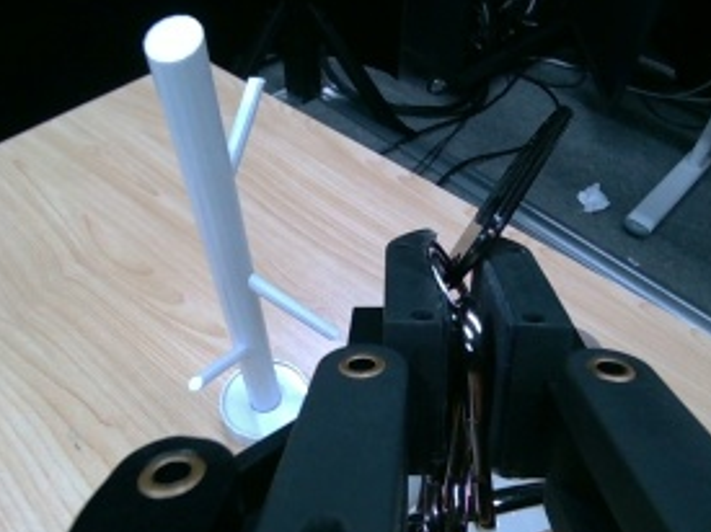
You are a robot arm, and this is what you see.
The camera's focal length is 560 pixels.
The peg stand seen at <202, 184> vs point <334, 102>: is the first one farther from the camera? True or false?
False.
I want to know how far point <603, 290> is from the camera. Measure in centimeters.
43.7
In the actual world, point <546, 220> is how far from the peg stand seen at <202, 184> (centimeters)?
125.9
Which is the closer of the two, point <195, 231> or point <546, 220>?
point <195, 231>
